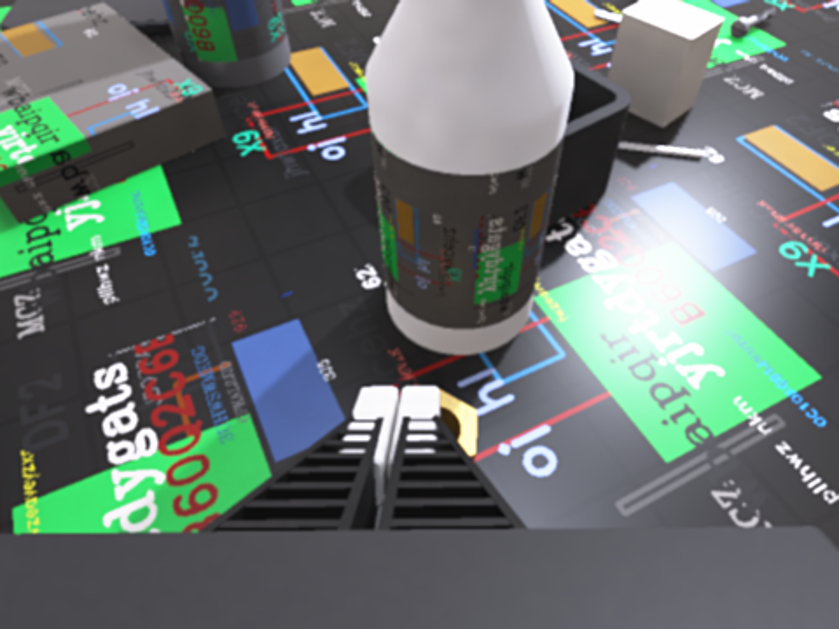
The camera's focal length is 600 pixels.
Query: Identify whether the bolt at (745,27) is left or right of the gripper in the image.
Result: Right
Query: Identify whether the driver bit is left or right of the gripper in the image.
Result: Right
Query: Identify whether the box at (67,107) is left or right of the gripper in the image.
Result: Left
Query: Identify whether the block at (663,56) is left or right of the gripper in the image.
Result: Right
Query: Identify whether the bottle at (465,165) is left or right of the gripper in the image.
Result: Right
